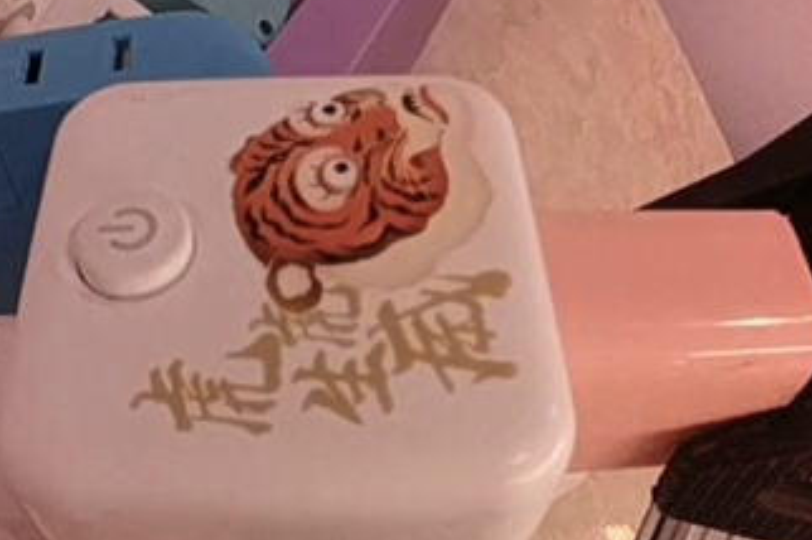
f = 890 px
Would denying that the round power button at (134, 238) is to the right of the purple block at (369, 16) be a mistake?
no

To line the round power button at (134, 238) up horizontally with the purple block at (369, 16) in the image, which way should it not slide, left or right?
left

Were the photo printed and hung upside down on a wall, which of the round power button at (134, 238) or the purple block at (369, 16) would be seen nearer the floor?
the purple block

Would it be correct to say the round power button at (134, 238) sits farther from the lens than the purple block at (369, 16)?
no

